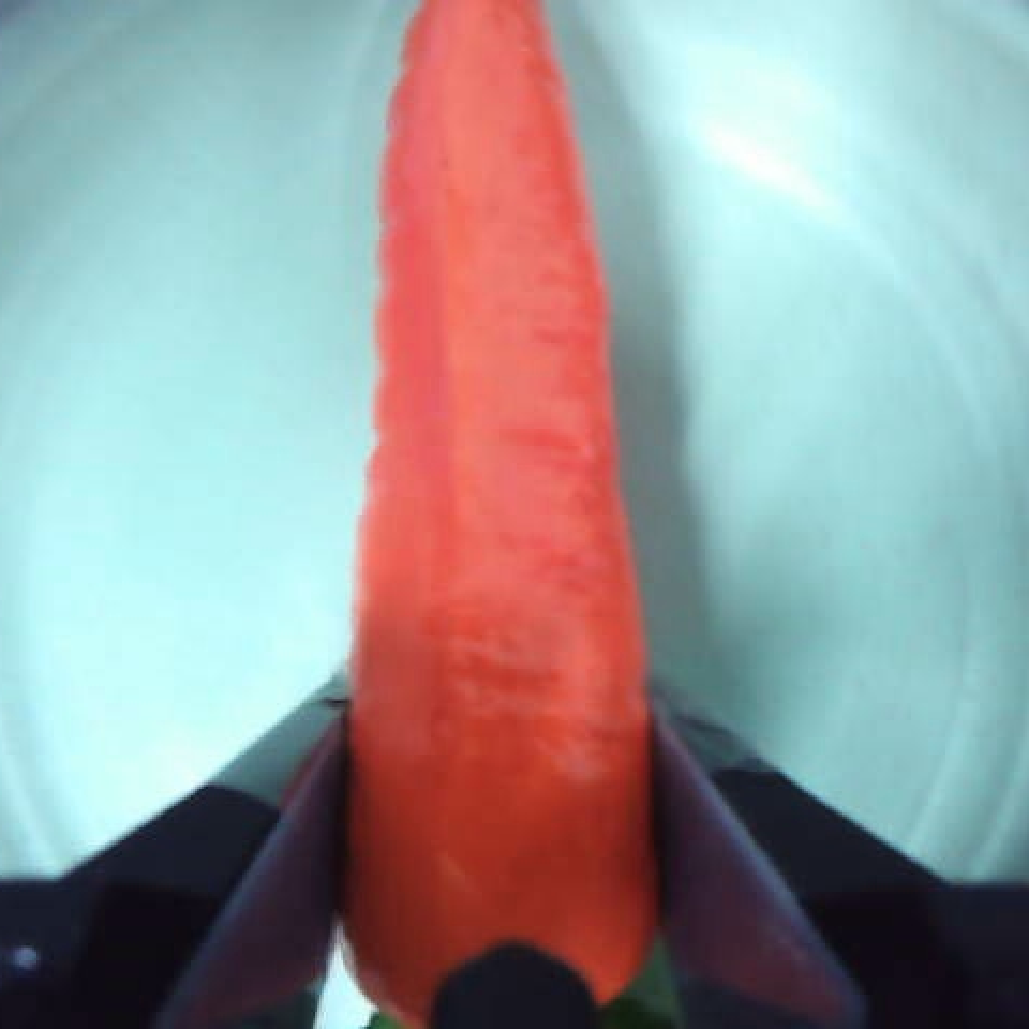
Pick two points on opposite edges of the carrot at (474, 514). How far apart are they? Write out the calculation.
True size ~ 3.1 cm
Endpoints: (363, 514), (624, 514)
Size in the image = 624 - 363 = 261 px
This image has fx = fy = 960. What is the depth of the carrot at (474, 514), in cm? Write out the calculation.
Distance = focal length * true size / size in the image = 960 * 3.1 / 261 = 11.4 cm
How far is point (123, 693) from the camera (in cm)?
15.1
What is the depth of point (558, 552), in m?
0.106
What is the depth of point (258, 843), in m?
0.086
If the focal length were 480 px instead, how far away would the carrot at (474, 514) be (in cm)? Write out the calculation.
Distance = focal length * true size / size in the image = 480 * 3.1 / 261 = 5.7 cm
